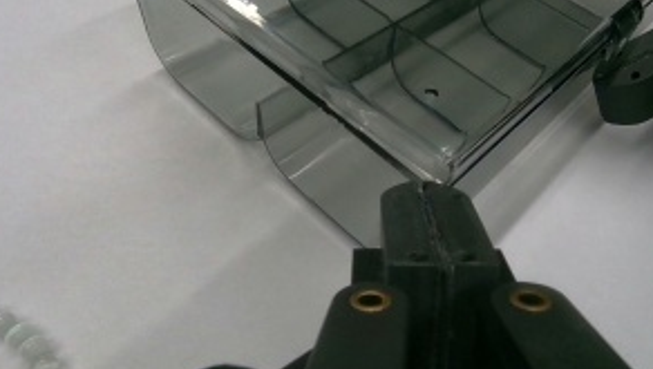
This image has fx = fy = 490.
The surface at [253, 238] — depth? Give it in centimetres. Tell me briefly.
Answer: It's 14.6 cm away.
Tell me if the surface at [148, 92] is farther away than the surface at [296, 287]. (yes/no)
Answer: Yes.
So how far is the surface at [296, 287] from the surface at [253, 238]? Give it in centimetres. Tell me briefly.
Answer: Roughly 2.0 cm.
